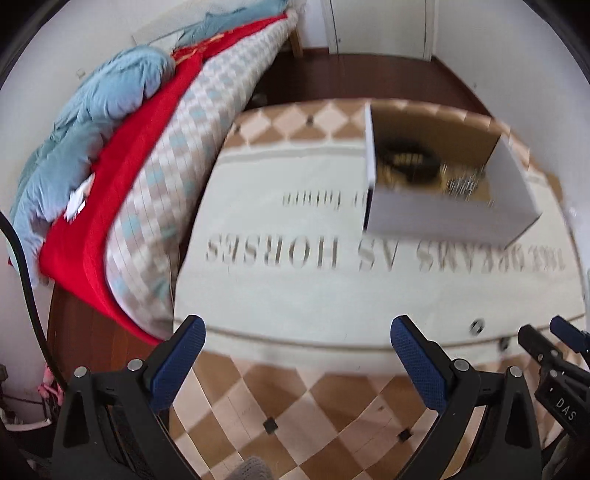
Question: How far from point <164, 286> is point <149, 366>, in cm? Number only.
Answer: 25.3

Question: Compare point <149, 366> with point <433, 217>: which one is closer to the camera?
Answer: point <149, 366>

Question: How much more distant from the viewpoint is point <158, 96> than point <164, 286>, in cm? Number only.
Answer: 12.0

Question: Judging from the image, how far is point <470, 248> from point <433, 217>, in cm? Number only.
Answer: 7.5

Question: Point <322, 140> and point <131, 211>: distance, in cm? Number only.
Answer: 29.6

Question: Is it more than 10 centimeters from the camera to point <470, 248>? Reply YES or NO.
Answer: YES

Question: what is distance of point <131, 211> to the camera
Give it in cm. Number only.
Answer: 26.8

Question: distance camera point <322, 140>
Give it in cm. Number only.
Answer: 28.1

